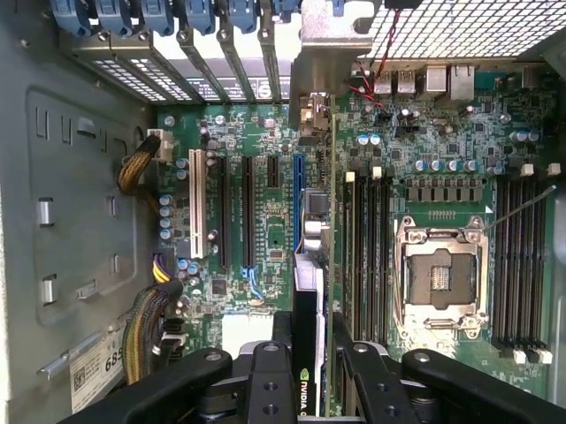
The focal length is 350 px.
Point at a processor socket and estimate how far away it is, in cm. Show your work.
Location: (440, 262)
Edges: (439, 329), (441, 229)
Size in the image = sqrt((441 - 439)^2 + (329 - 229)^2) = 100 px
Physical size: about 8.3 cm
Distance = focal length * physical size / size in the image = 350 * 8.3 / 100 = 29.1 cm
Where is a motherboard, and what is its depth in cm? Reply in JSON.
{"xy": [425, 276], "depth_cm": 28.4}
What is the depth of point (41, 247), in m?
0.166
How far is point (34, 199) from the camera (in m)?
0.160
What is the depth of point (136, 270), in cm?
26.2
